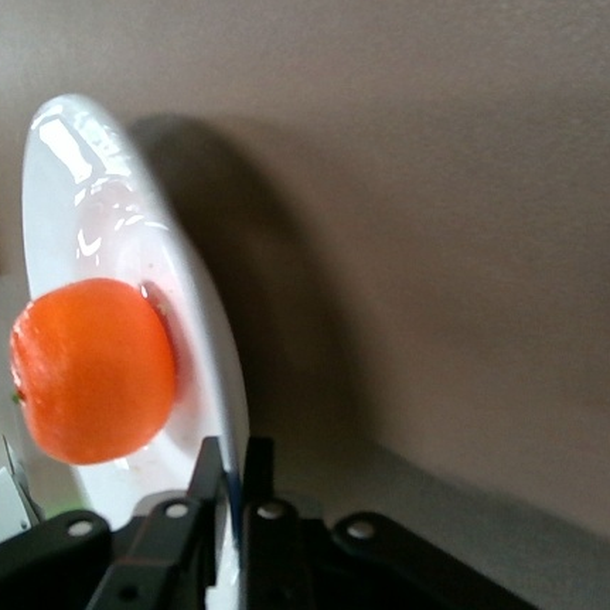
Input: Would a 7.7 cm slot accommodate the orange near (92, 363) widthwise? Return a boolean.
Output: true
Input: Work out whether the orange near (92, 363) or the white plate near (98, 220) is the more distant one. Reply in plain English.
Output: I think the white plate.
